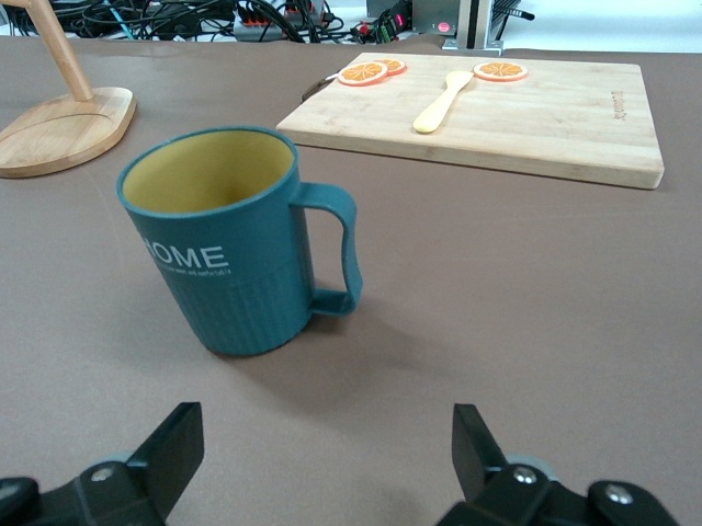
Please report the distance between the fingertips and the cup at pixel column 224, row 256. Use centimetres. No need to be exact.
8 centimetres
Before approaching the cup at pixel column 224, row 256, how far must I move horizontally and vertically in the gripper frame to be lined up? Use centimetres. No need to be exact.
left by 5 centimetres; up by 6 centimetres
